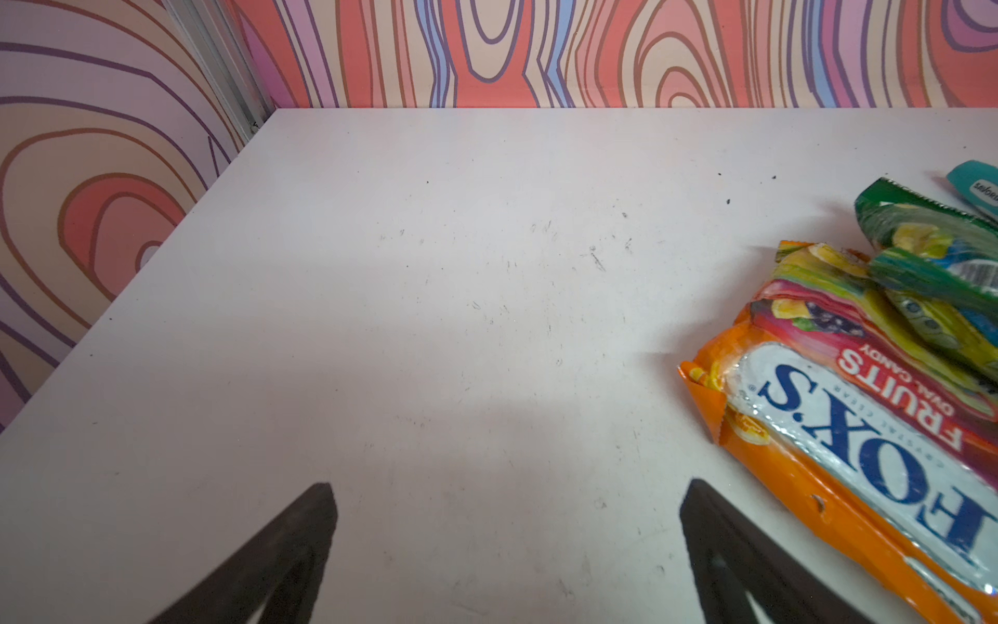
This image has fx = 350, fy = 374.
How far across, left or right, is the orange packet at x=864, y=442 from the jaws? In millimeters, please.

139 millimeters right

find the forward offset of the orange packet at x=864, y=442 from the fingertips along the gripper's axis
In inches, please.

about 1.3 inches

